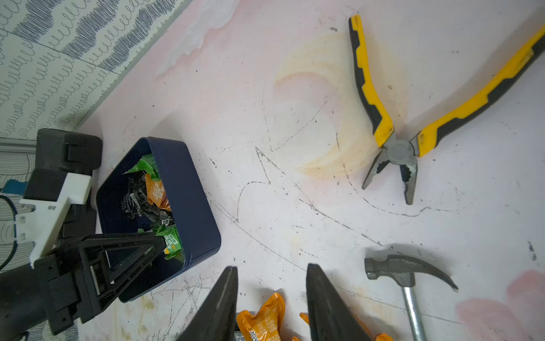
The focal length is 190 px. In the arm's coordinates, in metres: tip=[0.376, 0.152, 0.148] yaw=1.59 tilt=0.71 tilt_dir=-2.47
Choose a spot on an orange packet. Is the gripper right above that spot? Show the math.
Orange packet: pixel (157, 198)
Spot straight below the gripper: (326, 226)
Gap right in the picture ≈ -0.225 m
Gap up in the picture ≈ 0.023 m
Picture right, in the arm's axes = (cos(yaw), sin(yaw)) = (cos(1.59), sin(1.59)) = (-0.019, 1.000)
Picture up, in the arm's axes = (-sin(yaw), cos(yaw)) = (-1.000, -0.019)
Move = gap right × picture right + gap up × picture up = -0.225 × (-0.019, 1.000) + 0.023 × (-1.000, -0.019) = (-0.019, -0.225) m
Target = tip + move = (0.376, 0.152) + (-0.019, -0.225) = (0.357, -0.073) m
Distance to move = √((-0.019)² + (-0.225)²) = 0.226 m
Lined up (within 0.02 m)? 0.226 ≥ 0.02, so no
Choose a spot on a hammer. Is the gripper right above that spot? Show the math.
Hammer: pixel (400, 266)
Spot straight below the gripper: (326, 226)
Gap right in the picture ≈ 0.067 m
Gap up in the picture ≈ -0.024 m
Picture right, in the arm's axes = (cos(yaw), sin(yaw)) = (cos(1.59), sin(1.59)) = (-0.019, 1.000)
Picture up, in the arm's axes = (-sin(yaw), cos(yaw)) = (-1.000, -0.019)
Move = gap right × picture right + gap up × picture up = 0.067 × (-0.019, 1.000) + (-0.024) × (-1.000, -0.019) = (0.023, 0.067) m
Target = tip + move = (0.376, 0.152) + (0.023, 0.067) = (0.399, 0.219) m
Distance to move = √(0.023² + 0.067²) = 0.071 m
Lined up (within 0.02 m)? 0.071 ≥ 0.02, so no
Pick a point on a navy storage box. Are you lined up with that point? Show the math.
Navy storage box: pixel (194, 218)
Spot straight below the gripper: (326, 226)
Gap right in the picture ≈ -0.167 m
Gap up in the picture ≈ -0.001 m
Picture right, in the arm's axes = (cos(yaw), sin(yaw)) = (cos(1.59), sin(1.59)) = (-0.019, 1.000)
Picture up, in the arm's axes = (-sin(yaw), cos(yaw)) = (-1.000, -0.019)
Move = gap right × picture right + gap up × picture up = -0.167 × (-0.019, 1.000) + (-0.001) × (-1.000, -0.019) = (0.004, -0.167) m
Target = tip + move = (0.376, 0.152) + (0.004, -0.167) = (0.380, -0.015) m
Distance to move = √(0.004² + (-0.167)²) = 0.167 m
Lined up (within 0.02 m)? 0.167 ≥ 0.02, so no
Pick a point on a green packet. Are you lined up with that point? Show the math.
Green packet: pixel (146, 165)
Spot straight below the gripper: (326, 226)
Gap right in the picture ≈ -0.242 m
Gap up in the picture ≈ 0.068 m
Picture right, in the arm's axes = (cos(yaw), sin(yaw)) = (cos(1.59), sin(1.59)) = (-0.019, 1.000)
Picture up, in the arm's axes = (-sin(yaw), cos(yaw)) = (-1.000, -0.019)
Move = gap right × picture right + gap up × picture up = -0.242 × (-0.019, 1.000) + 0.068 × (-1.000, -0.019) = (-0.063, -0.243) m
Target = tip + move = (0.376, 0.152) + (-0.063, -0.243) = (0.313, -0.091) m
Distance to move = √((-0.063)² + (-0.243)²) = 0.251 m
Lined up (within 0.02 m)? 0.251 ≥ 0.02, so no
